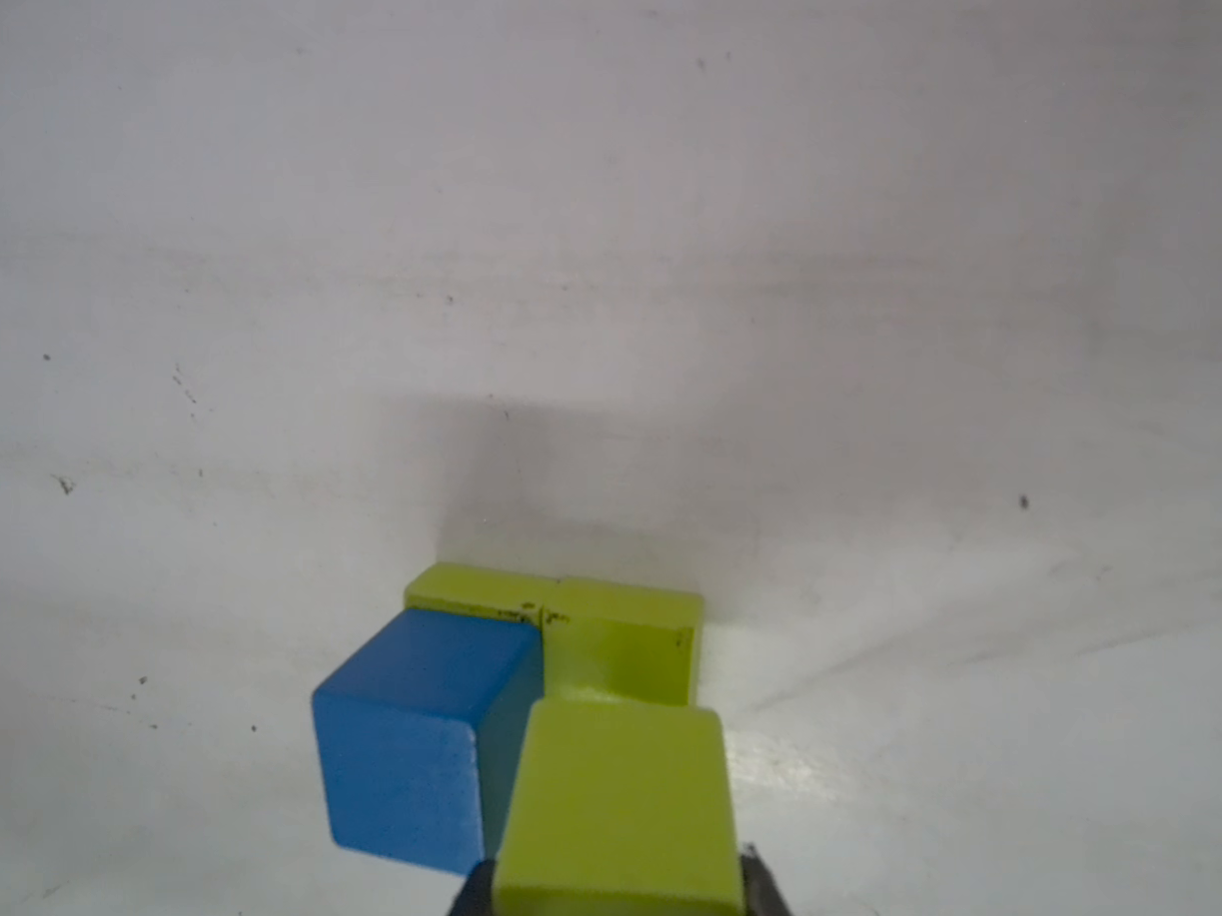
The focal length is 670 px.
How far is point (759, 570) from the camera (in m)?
0.131
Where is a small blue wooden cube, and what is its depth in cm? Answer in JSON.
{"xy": [425, 705], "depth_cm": 10.7}
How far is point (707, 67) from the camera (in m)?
0.108
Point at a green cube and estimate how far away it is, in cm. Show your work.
Location: (458, 588)
Opposite edges: (411, 583), (547, 601)
Span in the image = √((547 - 411)² + (601 - 583)²) = 137 px
Actual span ≈ 2.9 cm
Distance = focal length · actual span / span in the image = 670 · 2.9 / 137 = 14.2 cm
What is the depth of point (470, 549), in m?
0.145
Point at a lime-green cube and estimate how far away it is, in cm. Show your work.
Location: (617, 867)
Opposite edges: (497, 862), (740, 880)
Span in the image = √((740 - 497)² + (880 - 862)²) = 244 px
Actual span ≈ 2.9 cm
Distance = focal length · actual span / span in the image = 670 · 2.9 / 244 = 8.0 cm
